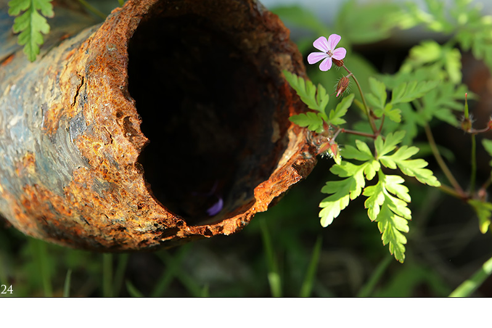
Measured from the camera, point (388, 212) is 186 millimeters away.
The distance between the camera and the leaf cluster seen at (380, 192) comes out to 188 millimeters.
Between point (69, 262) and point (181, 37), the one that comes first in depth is point (181, 37).
